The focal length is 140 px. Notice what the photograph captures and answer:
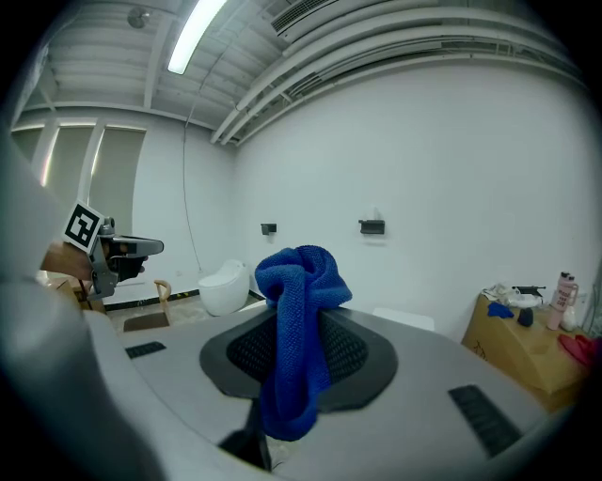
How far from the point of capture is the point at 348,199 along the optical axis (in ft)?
3.541

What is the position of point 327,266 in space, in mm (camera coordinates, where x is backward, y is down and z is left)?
(-107, 21, -19)

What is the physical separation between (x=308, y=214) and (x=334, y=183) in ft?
1.200

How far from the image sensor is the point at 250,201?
6.324 feet

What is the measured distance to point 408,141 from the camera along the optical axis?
74.5 centimetres

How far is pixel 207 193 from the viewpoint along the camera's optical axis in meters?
1.966

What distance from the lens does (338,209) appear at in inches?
44.83

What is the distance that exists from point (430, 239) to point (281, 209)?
1.371 m

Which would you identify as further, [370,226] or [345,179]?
[345,179]

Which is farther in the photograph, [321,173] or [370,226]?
[321,173]

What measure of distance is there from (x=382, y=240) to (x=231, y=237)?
2282mm

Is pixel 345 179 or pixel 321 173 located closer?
pixel 345 179

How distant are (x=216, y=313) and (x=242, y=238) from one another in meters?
1.141

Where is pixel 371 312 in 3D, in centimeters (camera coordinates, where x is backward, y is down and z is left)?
(-100.6, 59.3, -54.8)

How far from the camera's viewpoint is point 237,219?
7.183 feet

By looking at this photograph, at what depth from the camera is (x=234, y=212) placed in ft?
7.359

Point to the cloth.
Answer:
(293, 320)

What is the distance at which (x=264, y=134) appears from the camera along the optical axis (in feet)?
5.573
